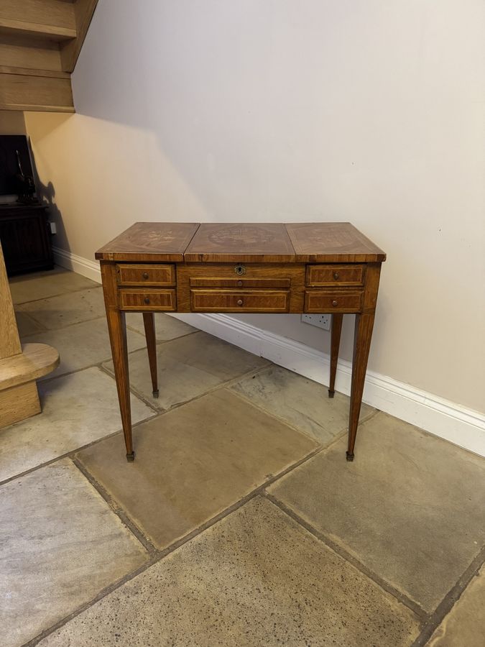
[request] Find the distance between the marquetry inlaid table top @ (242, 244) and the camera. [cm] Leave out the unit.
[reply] 154.6
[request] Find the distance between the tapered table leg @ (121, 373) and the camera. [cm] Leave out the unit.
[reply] 160.6
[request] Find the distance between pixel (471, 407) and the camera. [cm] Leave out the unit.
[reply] 173.5
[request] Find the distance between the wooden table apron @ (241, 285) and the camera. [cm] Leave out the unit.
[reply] 148.2
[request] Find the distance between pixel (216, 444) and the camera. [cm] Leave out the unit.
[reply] 177.6
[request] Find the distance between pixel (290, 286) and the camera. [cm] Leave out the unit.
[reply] 148.1
